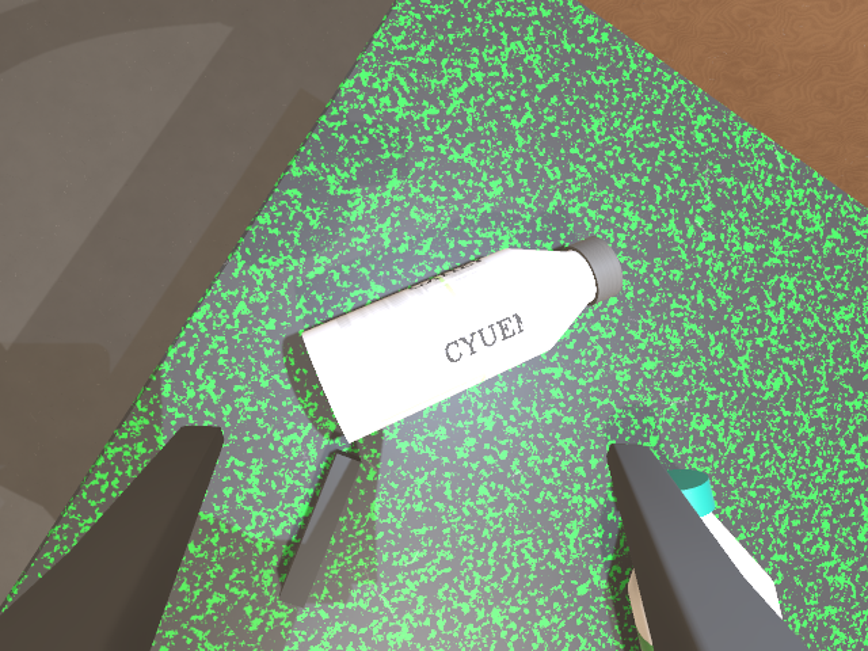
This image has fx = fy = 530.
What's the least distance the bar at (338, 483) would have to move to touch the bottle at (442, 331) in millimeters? 10 mm
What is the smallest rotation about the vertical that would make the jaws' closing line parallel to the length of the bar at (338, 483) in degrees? 71°
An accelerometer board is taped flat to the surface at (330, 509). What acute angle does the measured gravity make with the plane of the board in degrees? 90°
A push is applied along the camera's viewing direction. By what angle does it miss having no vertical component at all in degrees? 79°
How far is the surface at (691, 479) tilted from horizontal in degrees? 90°
